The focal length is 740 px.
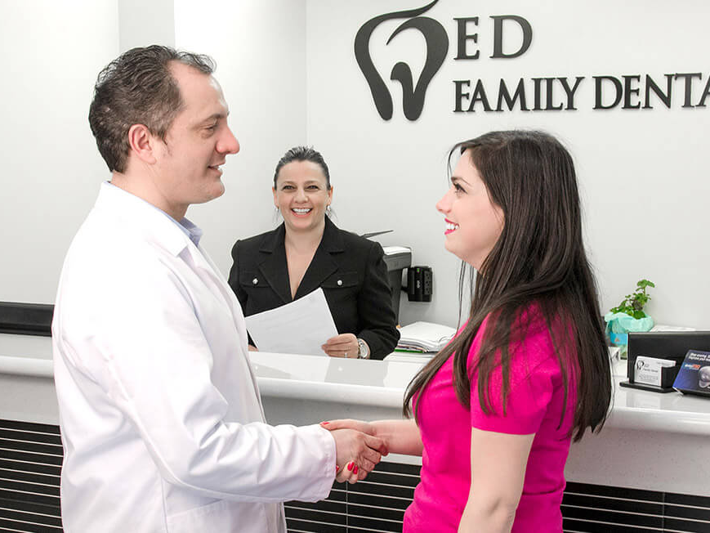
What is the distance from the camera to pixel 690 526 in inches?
65.2

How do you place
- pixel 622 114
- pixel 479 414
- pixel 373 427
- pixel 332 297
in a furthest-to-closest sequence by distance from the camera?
pixel 622 114 → pixel 332 297 → pixel 373 427 → pixel 479 414

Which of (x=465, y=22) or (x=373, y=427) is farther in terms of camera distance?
(x=465, y=22)

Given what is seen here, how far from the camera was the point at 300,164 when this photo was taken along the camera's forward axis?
285cm

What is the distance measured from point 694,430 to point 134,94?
4.31ft

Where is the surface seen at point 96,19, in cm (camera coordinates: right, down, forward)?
(-126, -121, 362)

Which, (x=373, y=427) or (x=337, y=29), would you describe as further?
(x=337, y=29)

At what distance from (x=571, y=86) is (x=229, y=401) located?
3.57 metres

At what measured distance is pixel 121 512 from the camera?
1.38m

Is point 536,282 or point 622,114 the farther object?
point 622,114

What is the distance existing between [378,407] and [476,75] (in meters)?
3.19

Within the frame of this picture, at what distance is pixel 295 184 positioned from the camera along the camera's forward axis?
9.27 feet

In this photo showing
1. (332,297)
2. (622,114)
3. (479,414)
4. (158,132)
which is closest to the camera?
(479,414)

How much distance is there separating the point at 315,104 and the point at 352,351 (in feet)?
9.32

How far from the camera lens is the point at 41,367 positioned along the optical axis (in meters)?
2.04

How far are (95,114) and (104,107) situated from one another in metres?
0.03

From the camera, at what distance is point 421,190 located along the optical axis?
15.6 ft

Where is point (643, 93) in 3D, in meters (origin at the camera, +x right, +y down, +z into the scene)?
(1.66, -0.99, 4.29)

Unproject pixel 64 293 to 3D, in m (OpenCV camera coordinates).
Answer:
(-0.53, 0.05, 1.35)

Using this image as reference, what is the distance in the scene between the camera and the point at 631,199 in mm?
4352

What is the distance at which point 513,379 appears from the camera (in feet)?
3.83

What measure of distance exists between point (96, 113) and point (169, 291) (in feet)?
1.34

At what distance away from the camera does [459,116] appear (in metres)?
4.63
